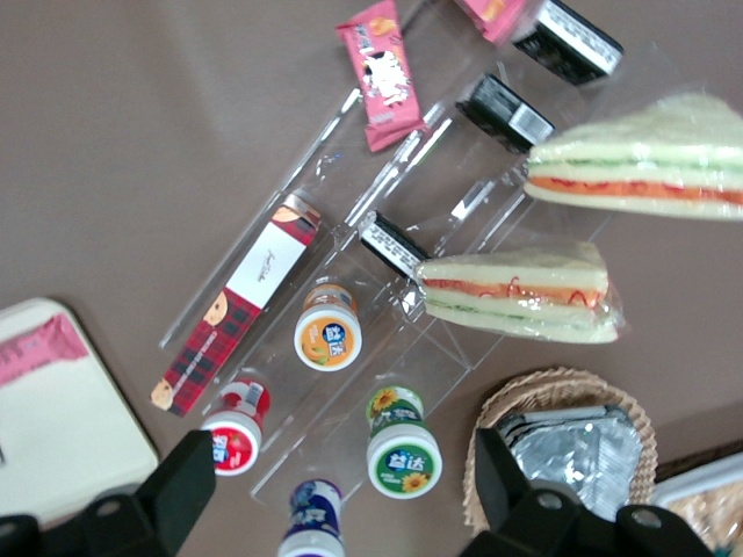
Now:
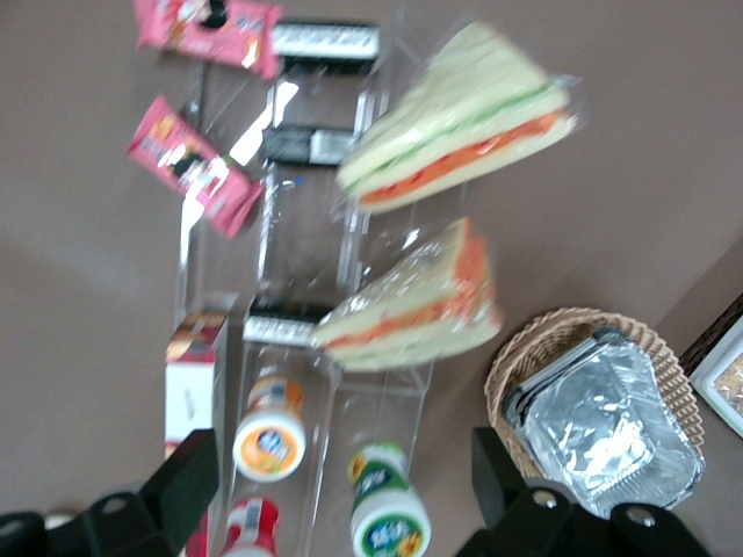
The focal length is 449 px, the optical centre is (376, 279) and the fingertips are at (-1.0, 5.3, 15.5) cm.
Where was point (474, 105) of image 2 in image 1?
[698, 153]
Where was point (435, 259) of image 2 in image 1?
[580, 259]
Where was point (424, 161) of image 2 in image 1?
[620, 176]
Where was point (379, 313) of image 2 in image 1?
[509, 275]
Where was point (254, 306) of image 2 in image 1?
[379, 217]
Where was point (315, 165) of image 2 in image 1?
[503, 131]
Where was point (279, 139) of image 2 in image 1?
[496, 91]
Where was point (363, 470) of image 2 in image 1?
[394, 403]
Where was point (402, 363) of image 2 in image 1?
[489, 329]
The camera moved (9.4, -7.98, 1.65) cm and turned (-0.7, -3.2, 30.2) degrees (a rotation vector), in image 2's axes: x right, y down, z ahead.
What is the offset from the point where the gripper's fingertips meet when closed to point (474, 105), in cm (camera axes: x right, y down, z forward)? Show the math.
Match in image 1: (698, 153)
Lens distortion: small
Without the rotation = (698, 153) rotated by (0.7, 3.2, -30.2) degrees = (623, -16)
Disparity in x = 623 − 474 = 149 px
Pixels from centre = 623 − 376 = 247 px
Depth = (focal length × move right − pixels from centre × move ahead) / disparity = (449 × 9.4 − 247 × 1.65) / 149 = (4220.6 − 407.55) / 149 = 3813.05 / 149 = 25.6 cm
Right of the camera = (x − centre x) × depth / focal length = (474 − 376) × 25.6 / 449 = 5.6 cm
Down from the camera = (y − centre y) × depth / focal length = (105 − 279) × 25.6 / 449 = -9.9 cm
Offset = (right, down, depth) − fingertips = (5.6, -9.9, 25.6) − (-1.0, 5.3, 15.5) = (6.6, -15.2, 10.1) cm
Between the fingers? no
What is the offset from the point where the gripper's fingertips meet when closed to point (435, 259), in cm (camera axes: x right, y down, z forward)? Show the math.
Match in image 1: (580, 259)
Lens distortion: small
Without the rotation = (580, 259) rotated by (0.7, 3.2, -30.2) degrees = (570, 144)
Disparity in x = 570 − 435 = 135 px
Pixels from centre = 570 − 376 = 194 px
Depth = (focal length × move right − pixels from centre × move ahead) / disparity = (449 × 9.4 − 194 × 1.65) / 135 = (4220.6 − 320.1) / 135 = 3900.5 / 135 = 28.9 cm
Right of the camera = (x − centre x) × depth / focal length = (435 − 376) × 28.9 / 449 = 3.8 cm
Down from the camera = (y − centre y) × depth / focal length = (259 − 279) × 28.9 / 449 = -1.3 cm
Offset = (right, down, depth) − fingertips = (3.8, -1.3, 28.9) − (-1.0, 5.3, 15.5) = (4.8, -6.6, 13.4) cm
Between the fingers? no
